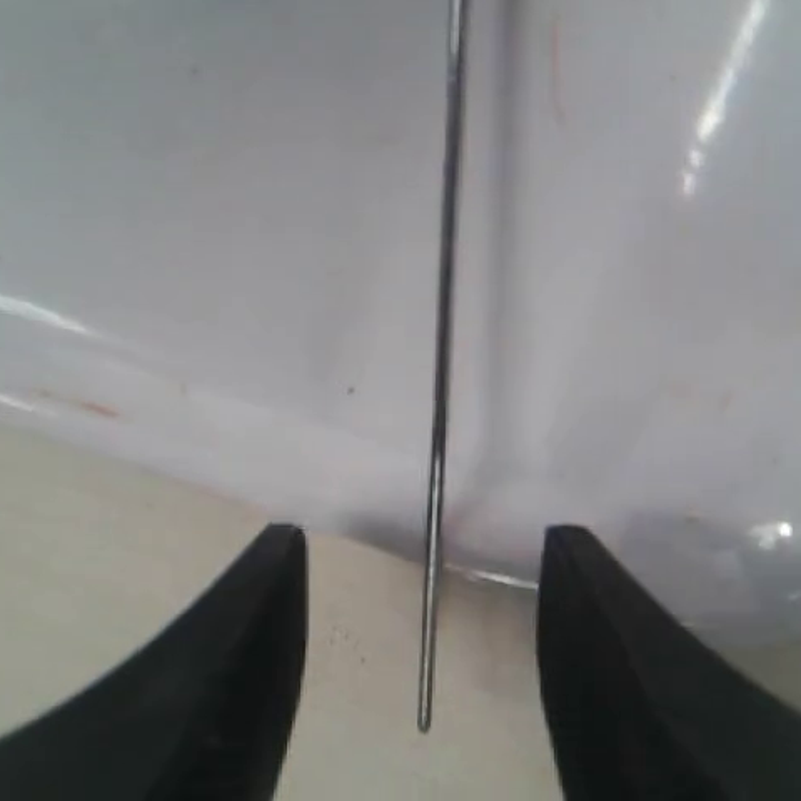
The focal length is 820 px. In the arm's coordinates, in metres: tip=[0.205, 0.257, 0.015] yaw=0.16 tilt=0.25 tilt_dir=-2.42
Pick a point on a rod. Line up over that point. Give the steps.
Rod: pixel (441, 391)
Going straight down, the gripper lands at: (450, 503)
Gap right in the picture: about -0.002 m
Gap up in the picture: about 0.020 m
Picture right, in the arm's axes = (cos(yaw), sin(yaw)) = (cos(0.16), sin(0.16)) = (0.987, 0.159)
Picture up, in the arm's axes = (-sin(yaw), cos(yaw)) = (-0.159, 0.987)
Move = gap right * picture right + gap up * picture up = -0.002 * (0.987, 0.159) + 0.020 * (-0.159, 0.987) = (-0.005, 0.019) m
Target = tip + move = (0.205, 0.257) + (-0.005, 0.019) = (0.200, 0.276) m
Length of the move = sqrt((-0.005)^2 + 0.019^2) = 0.01965 m
Lined up to begin with (within 0.02 m)? 0.01965 < 0.02, so yes
